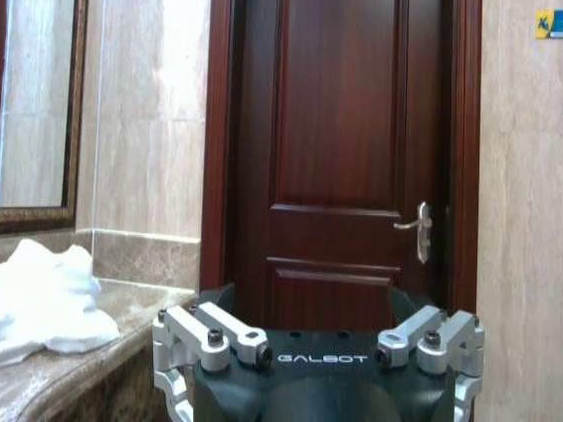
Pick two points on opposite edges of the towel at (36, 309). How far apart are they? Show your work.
Actual span ≈ 21.4 cm
Opposite edges: (21, 240), (45, 348)
Span in pixels = sqrt((45 - 21)^2 + (348 - 240)^2) = 111 px
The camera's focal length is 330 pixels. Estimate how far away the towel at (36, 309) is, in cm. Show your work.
Distance = focal length * actual span / span in pixels = 330 * 21.4 / 111 = 63.6 cm
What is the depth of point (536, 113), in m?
0.925
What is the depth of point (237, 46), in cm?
106.9
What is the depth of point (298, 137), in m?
1.099
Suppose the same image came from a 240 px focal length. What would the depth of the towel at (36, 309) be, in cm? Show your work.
Distance = focal length * actual span / span in pixels = 240 * 21.4 / 111 = 46.3 cm
